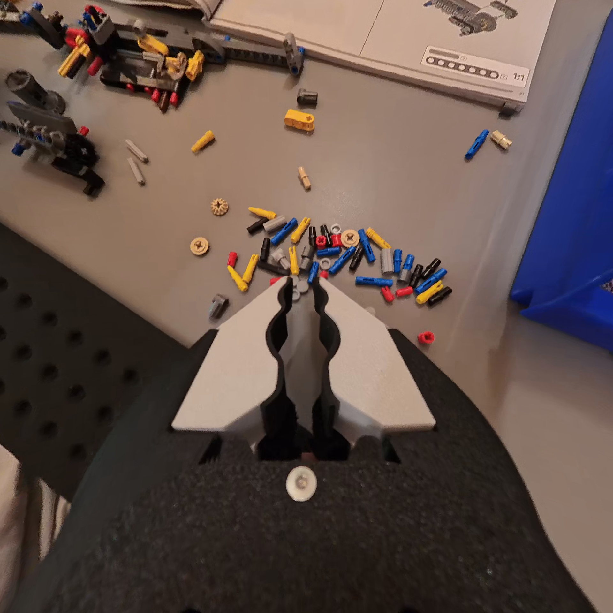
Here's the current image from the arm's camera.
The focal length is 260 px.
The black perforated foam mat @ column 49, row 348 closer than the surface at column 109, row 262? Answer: Yes.
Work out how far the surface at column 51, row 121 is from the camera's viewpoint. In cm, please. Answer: 17.8 cm.
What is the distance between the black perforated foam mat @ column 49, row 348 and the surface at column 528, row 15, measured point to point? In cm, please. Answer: 42.4 cm.
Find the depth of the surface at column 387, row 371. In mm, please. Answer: 78 mm.
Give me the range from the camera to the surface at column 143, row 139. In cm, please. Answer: 20.5 cm.
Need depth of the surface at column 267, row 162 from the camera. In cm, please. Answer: 19.6 cm.
